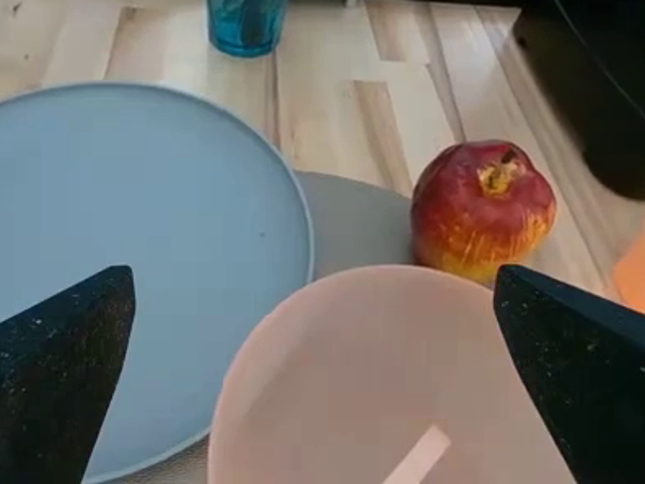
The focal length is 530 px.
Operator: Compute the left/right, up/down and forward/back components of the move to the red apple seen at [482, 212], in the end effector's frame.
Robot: Right by 9.7 cm, down by 4.8 cm, forward by 15.3 cm
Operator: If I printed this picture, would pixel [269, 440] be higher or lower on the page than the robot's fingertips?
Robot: Lower
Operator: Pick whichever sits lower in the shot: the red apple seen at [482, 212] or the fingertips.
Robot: The fingertips
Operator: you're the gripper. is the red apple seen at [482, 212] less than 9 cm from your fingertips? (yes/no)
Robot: No
